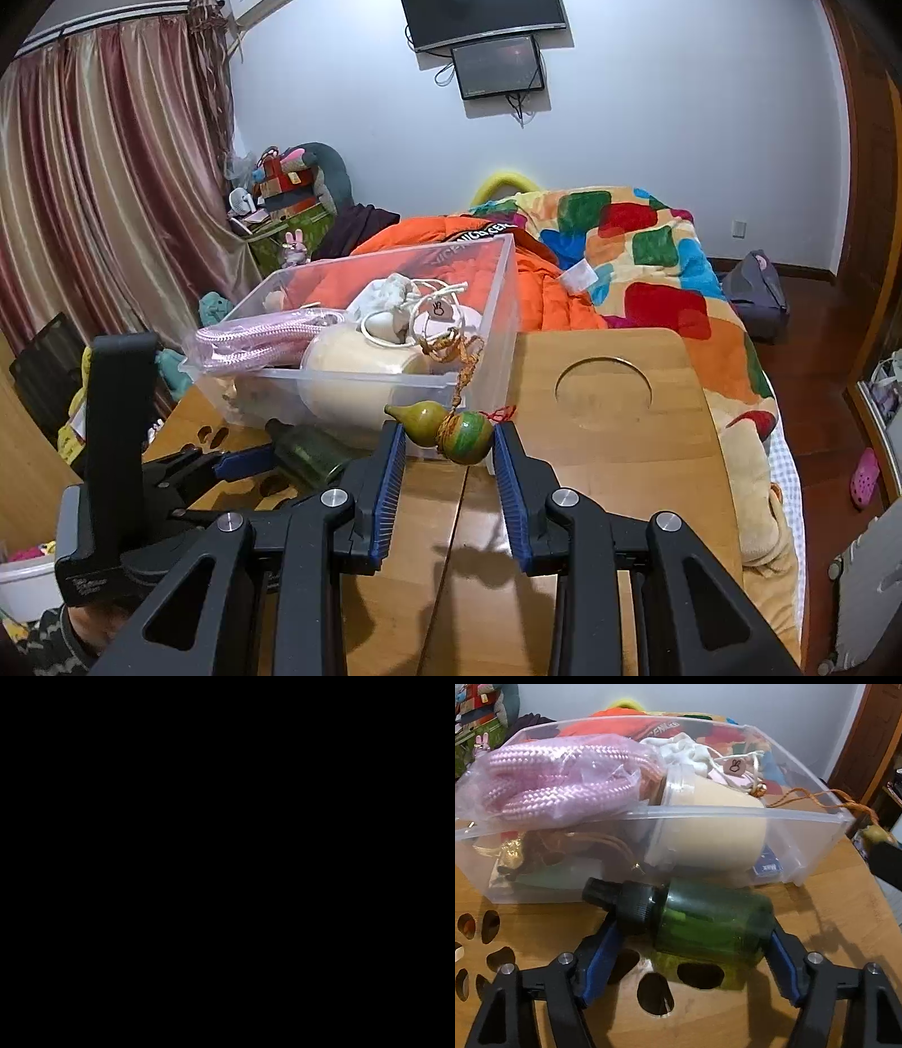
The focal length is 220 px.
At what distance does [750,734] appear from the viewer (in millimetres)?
197

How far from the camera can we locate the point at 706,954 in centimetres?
9.9

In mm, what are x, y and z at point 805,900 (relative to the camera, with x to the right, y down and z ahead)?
(107, 31, 162)

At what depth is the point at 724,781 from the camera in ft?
0.54

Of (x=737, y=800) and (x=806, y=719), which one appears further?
(x=806, y=719)

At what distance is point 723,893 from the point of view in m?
0.10

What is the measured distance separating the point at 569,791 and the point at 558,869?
0.06 meters

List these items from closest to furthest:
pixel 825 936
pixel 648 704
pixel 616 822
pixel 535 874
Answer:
1. pixel 616 822
2. pixel 535 874
3. pixel 825 936
4. pixel 648 704

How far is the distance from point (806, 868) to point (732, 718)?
182.0 centimetres

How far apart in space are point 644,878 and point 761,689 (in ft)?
6.34

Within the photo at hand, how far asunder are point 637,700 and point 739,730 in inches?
61.76

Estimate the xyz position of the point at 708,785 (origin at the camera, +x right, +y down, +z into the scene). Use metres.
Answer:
(0.017, -0.046, 0.119)

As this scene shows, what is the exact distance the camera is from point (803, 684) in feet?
3.84

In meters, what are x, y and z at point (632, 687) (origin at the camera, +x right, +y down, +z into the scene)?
(-0.358, -1.279, 1.184)

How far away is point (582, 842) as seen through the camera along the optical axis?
0.09 meters

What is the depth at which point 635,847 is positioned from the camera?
102 mm

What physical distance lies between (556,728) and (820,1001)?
0.27 meters

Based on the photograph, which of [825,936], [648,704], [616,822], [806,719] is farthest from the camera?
[806,719]

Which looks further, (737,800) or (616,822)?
(737,800)

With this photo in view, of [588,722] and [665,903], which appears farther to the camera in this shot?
[588,722]

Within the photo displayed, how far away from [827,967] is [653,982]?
0.297 feet

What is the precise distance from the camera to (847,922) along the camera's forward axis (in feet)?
0.50

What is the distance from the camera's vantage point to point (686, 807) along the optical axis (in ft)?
0.29
